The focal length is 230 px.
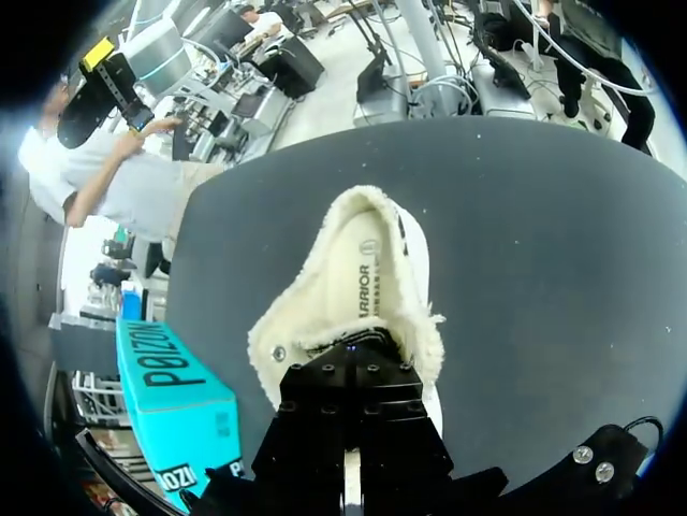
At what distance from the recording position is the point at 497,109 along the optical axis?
557 millimetres

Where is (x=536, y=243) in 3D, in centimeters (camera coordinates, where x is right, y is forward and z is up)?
(14.8, 13.5, 1.7)

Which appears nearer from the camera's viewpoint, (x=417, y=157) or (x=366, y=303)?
(x=366, y=303)

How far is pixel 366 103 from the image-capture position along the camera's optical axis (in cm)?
81.6

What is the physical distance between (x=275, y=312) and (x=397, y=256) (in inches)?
2.95

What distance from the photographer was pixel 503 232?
0.494 ft

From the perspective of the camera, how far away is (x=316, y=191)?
0.254 metres

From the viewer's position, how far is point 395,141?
21.7 cm

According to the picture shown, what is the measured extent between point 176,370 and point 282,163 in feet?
1.190

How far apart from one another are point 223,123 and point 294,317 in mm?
2387

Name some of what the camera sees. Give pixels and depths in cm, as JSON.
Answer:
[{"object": "printed insole", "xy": [365, 282], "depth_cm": 16.4}, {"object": "shoe", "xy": [323, 312], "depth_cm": 15.6}]

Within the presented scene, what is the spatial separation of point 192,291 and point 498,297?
484 millimetres

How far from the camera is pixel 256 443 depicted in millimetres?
229

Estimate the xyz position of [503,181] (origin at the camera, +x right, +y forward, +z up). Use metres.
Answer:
(0.135, 0.156, 0.073)

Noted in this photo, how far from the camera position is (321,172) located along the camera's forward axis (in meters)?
0.258

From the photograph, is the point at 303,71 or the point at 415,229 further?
the point at 303,71

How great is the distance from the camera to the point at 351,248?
17.3 centimetres
